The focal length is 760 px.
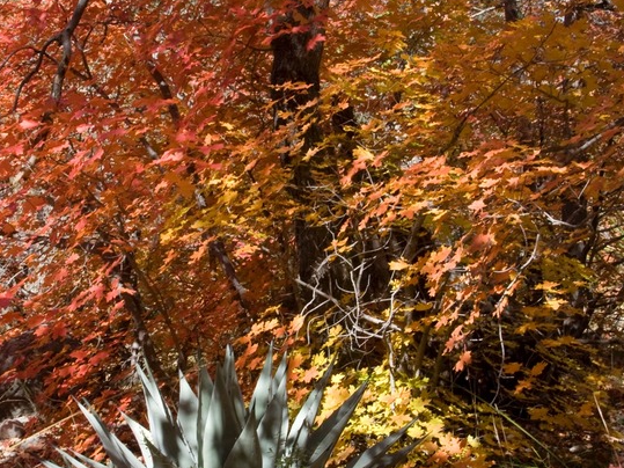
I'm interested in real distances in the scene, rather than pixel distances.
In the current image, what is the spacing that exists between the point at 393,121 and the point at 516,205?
994 millimetres

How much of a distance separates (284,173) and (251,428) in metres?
1.71

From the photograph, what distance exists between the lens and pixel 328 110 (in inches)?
160

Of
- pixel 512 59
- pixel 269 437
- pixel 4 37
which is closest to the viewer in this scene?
pixel 269 437

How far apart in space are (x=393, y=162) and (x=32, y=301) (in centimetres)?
228

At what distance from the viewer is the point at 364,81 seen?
4.19 metres

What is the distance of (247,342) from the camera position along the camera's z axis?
441 centimetres

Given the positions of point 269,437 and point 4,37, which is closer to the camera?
point 269,437

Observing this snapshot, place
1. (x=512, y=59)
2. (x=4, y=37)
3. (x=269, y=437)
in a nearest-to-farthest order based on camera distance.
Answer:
1. (x=269, y=437)
2. (x=512, y=59)
3. (x=4, y=37)

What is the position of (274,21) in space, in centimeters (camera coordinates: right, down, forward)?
(-20, -115, 408)

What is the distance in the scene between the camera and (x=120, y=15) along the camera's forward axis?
180 inches

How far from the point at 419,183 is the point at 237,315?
187 cm

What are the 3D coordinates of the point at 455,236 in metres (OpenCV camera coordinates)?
(0.74, 0.01, 4.05)

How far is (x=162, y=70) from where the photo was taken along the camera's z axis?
4389mm

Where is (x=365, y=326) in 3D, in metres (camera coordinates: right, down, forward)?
(0.30, 0.53, 4.41)

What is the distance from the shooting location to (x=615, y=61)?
4.16m

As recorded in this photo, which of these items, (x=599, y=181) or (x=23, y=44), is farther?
(x=23, y=44)

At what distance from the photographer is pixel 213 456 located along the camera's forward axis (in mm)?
2832

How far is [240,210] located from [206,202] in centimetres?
50

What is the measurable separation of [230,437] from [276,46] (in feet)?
7.71

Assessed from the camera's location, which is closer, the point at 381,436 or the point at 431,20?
the point at 381,436

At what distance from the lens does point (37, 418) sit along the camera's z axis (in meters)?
5.63

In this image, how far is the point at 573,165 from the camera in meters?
3.41
